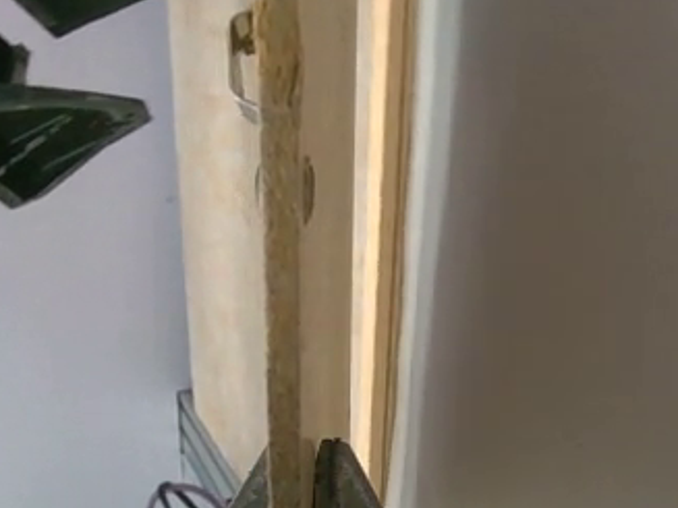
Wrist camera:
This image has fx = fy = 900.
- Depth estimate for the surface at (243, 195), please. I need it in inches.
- I'd say 26.1 inches.
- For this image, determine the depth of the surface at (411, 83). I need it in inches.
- Close to 15.6 inches.
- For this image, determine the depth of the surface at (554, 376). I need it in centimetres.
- It's about 32.1 centimetres away.
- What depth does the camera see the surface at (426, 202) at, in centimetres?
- The depth is 40.1 centimetres.
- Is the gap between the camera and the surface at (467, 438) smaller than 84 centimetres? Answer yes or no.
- Yes.
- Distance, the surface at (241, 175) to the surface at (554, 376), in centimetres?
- roughly 38.7 centimetres
